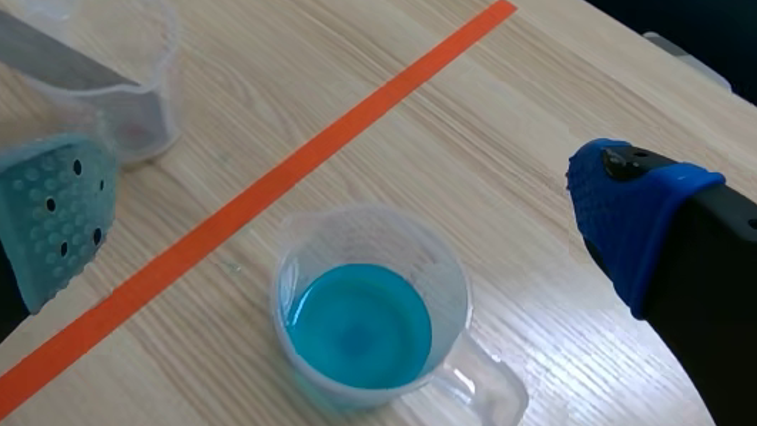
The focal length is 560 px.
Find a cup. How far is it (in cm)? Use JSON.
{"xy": [372, 235], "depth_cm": 31.9}
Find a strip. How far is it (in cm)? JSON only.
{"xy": [17, 385], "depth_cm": 28.9}
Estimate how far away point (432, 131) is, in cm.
42.6
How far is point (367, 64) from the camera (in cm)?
45.7
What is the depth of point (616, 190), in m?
0.095
